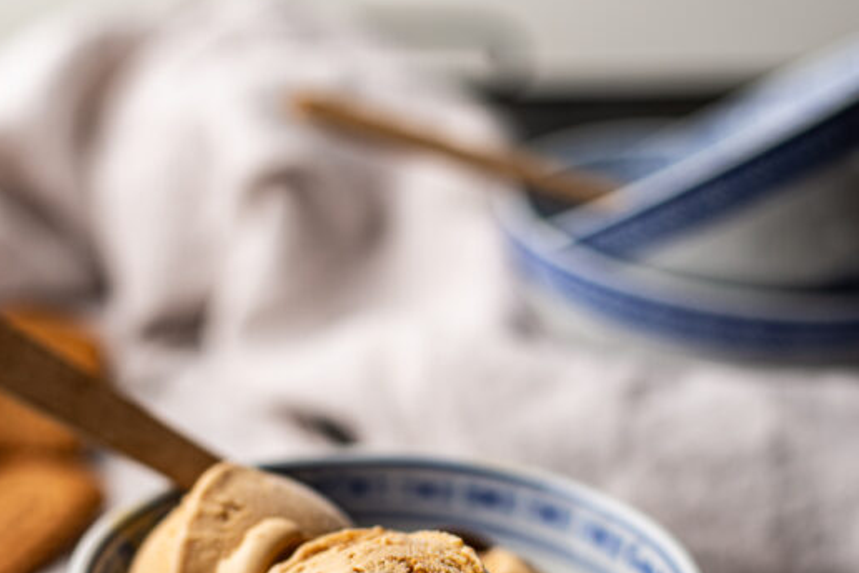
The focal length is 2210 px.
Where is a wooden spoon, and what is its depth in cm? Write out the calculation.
Position in the image: (458, 152)
Edge pixels: (292, 99), (611, 192)
Apparent size = √((611 - 292)² + (192 - 99)²) = 332 px
Physical size ≈ 9.5 cm
Distance from the camera = focal length · physical size / apparent size = 2210 · 9.5 / 332 = 63.2 cm
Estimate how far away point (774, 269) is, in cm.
56.6
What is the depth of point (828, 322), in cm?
55.1
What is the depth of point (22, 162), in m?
0.714
